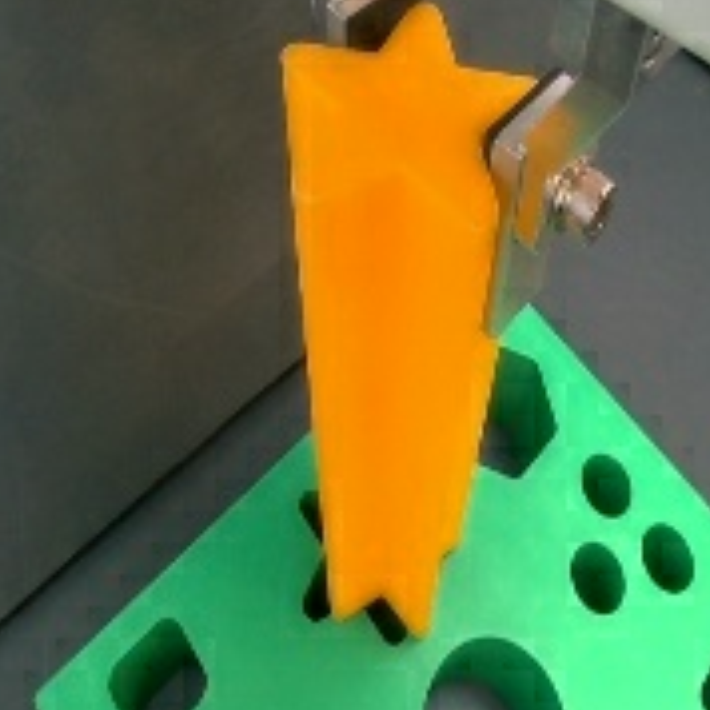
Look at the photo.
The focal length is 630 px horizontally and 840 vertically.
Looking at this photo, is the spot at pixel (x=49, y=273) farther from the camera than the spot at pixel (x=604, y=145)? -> Nope.
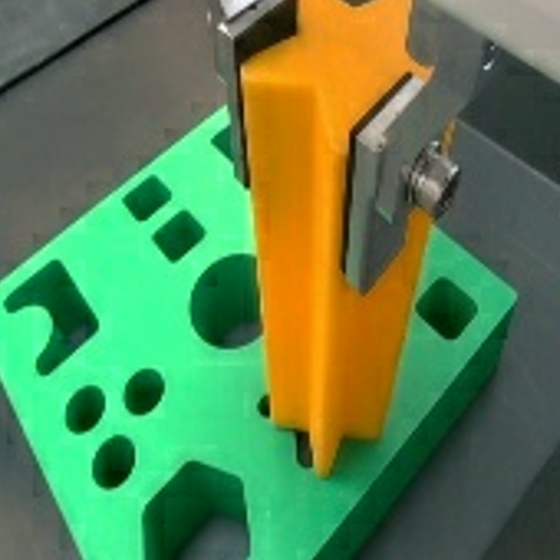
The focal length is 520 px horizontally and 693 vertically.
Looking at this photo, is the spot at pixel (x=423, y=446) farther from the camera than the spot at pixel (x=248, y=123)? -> Yep.
